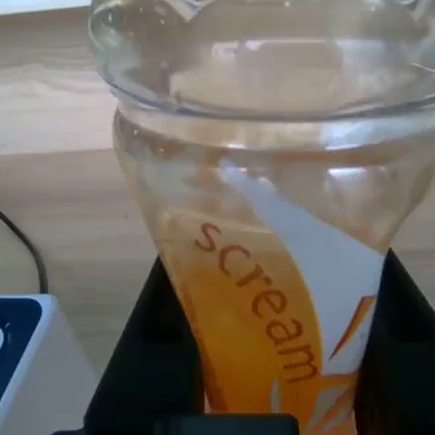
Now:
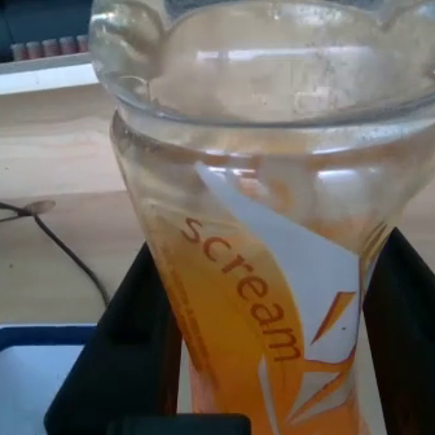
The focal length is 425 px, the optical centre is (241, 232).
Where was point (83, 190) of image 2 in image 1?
[26, 151]
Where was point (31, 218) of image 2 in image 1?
out of view
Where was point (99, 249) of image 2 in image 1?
[38, 213]
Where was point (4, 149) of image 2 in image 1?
out of view
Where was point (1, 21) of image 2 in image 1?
out of view
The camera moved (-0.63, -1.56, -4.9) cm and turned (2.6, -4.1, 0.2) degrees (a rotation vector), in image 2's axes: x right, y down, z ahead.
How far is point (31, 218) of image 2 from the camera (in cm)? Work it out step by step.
Match in image 1: out of view, so can't triangulate
Depth ≈ 52.8 cm
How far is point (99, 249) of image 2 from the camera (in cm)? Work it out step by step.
Match in image 1: (38, 213)
Lens distortion: small
Corrected for the turn = (38, 213) rotated by (-2.6, 4.1, -0.2) degrees = (74, 233)
Parallax in x = 74 - 99 = -25 px
Pixels from centre = 74 - 241 = -167 px
Depth = (focal length × move right - pixels from centre × move ahead) / parallax = (425 × (-0.63) - (-167) × (-4.9)) / (-25) = (-267.75 - 818.3) / (-25) = -1086.05 / (-25) = 43.4 cm
